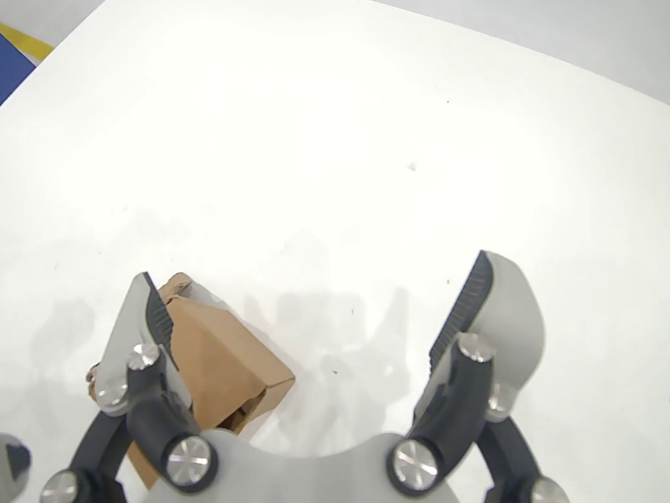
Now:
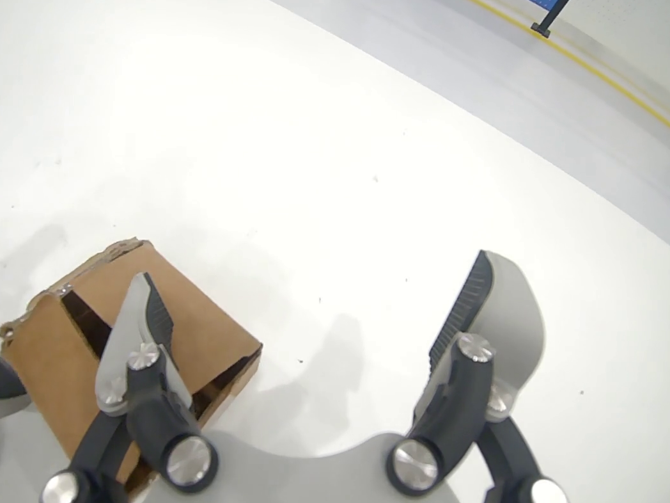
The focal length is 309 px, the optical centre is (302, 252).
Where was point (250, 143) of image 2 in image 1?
[275, 157]
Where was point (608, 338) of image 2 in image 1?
out of view
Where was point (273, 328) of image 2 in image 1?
[309, 344]
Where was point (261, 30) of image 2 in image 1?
[278, 21]
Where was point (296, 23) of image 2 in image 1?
[314, 0]
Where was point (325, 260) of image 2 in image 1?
[357, 271]
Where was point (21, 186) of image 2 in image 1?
[97, 240]
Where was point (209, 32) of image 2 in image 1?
[227, 43]
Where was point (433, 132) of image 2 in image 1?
[485, 91]
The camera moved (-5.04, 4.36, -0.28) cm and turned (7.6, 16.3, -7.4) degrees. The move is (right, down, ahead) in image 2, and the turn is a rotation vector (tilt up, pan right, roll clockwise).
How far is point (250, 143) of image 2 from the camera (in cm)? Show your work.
Match in image 1: (275, 157)
Lens distortion: small
With the camera's turn undone = (275, 157) rotated by (-7.6, -16.3, 7.4) degrees = (195, 188)
Shift in x = 195 − 250 = -55 px
Pixels from centre = 195 − 302 = -107 px
Depth = (focal length × move right − pixels from centre × move ahead) ÷ shift = (309 × (-5.04) − (-107) × (-0.28)) ÷ (-55) = (-1557.36 − 29.96) ÷ (-55) = -1587.32 ÷ (-55) = 28.9 cm
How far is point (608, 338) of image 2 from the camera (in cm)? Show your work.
Match in image 1: out of view, so can't triangulate
Estimated depth ≈ 27.9 cm
